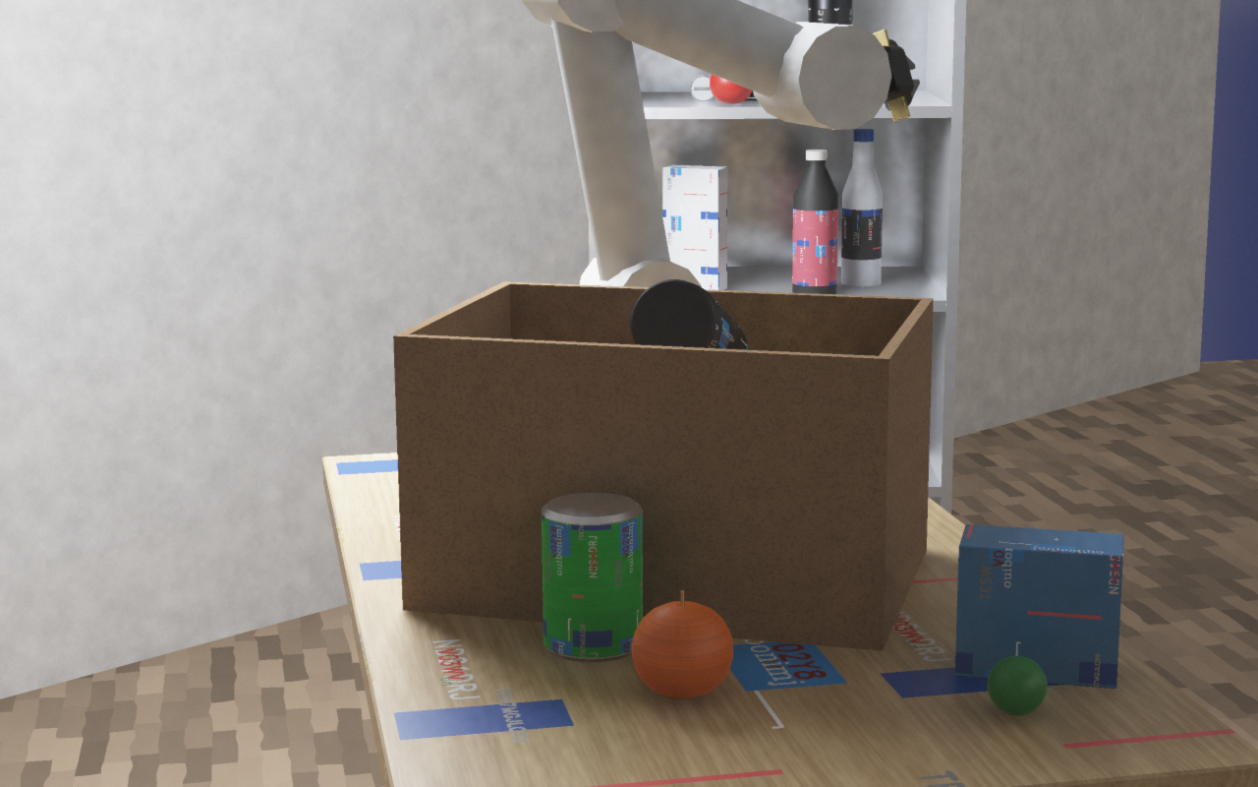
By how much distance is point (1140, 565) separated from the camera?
4.409m

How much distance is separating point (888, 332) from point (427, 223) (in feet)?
8.539

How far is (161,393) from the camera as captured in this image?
3.801 meters

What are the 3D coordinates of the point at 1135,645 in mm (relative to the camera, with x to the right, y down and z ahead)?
(995, 495, 3901)

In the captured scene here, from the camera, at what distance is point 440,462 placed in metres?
1.531

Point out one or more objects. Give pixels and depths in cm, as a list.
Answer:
- ball [1017, 685]: 132.3 cm
- box [1040, 602]: 138.9 cm

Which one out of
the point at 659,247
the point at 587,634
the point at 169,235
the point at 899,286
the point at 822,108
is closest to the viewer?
the point at 587,634

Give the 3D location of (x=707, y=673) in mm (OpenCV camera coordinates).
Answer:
(53, 190, 1350)

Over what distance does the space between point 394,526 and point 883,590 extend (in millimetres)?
522

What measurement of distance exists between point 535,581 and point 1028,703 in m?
0.401

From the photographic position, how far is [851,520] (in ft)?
4.768

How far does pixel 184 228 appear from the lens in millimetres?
3779

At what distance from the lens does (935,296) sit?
2884 millimetres

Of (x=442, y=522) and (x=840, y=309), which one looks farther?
(x=840, y=309)

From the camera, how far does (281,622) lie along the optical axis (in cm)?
407.6

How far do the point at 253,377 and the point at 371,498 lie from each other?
2.113 metres

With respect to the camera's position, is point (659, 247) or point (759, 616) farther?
point (659, 247)

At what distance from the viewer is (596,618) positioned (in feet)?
4.717
